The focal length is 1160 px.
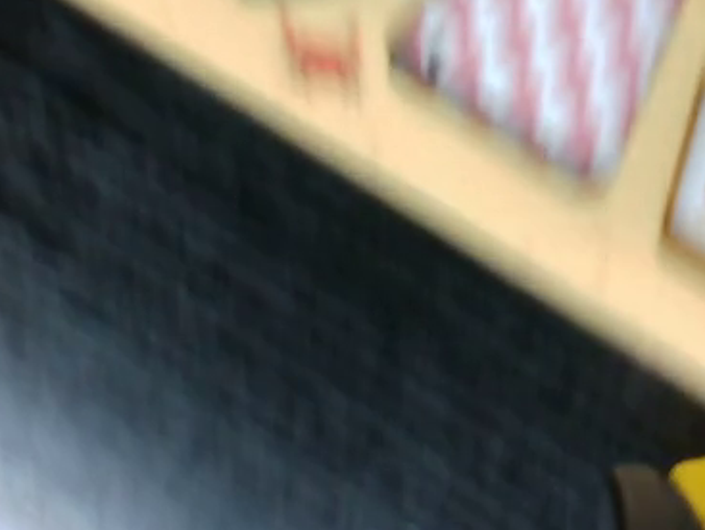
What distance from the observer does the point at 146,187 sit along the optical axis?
17.4 cm

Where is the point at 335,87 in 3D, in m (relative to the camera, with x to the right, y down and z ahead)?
(-0.002, -0.025, 0.163)

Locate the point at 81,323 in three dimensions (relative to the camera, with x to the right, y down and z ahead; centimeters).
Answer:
(-4.2, 0.9, 18.1)

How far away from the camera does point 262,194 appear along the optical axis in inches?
6.73

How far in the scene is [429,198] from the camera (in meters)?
0.166

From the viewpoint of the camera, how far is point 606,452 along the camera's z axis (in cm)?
17.1

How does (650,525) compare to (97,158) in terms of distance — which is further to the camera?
(97,158)

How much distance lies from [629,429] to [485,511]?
2.5cm

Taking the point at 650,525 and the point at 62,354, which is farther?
the point at 62,354

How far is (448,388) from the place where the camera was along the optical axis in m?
0.173

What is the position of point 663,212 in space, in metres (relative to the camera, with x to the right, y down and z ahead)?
(0.043, -0.007, 0.159)

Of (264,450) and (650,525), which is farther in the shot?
(264,450)

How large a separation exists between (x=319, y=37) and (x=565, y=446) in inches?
2.74

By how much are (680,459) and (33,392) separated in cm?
10.0

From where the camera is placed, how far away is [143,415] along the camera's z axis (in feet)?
0.601

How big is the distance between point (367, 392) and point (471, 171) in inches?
1.49

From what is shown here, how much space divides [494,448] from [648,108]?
0.055 metres

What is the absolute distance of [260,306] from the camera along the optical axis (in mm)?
175

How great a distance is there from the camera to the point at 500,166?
16.2 cm

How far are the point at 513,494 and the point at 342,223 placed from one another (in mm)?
48

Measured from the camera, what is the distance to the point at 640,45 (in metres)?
0.154
